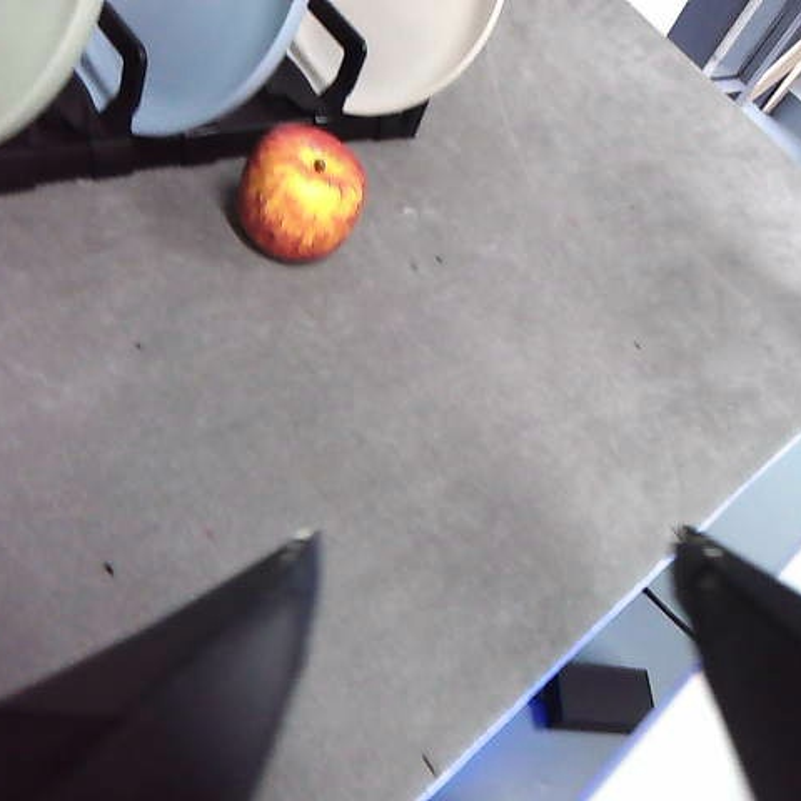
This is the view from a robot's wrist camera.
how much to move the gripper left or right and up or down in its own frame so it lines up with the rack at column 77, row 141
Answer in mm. 235 mm to the left / 59 mm up.
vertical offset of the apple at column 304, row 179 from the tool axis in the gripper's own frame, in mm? 40 mm up.
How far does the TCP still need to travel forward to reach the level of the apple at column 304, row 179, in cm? 32.7 cm.
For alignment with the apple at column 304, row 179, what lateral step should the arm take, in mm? 109 mm to the left.
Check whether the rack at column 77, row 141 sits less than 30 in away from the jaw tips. Yes.
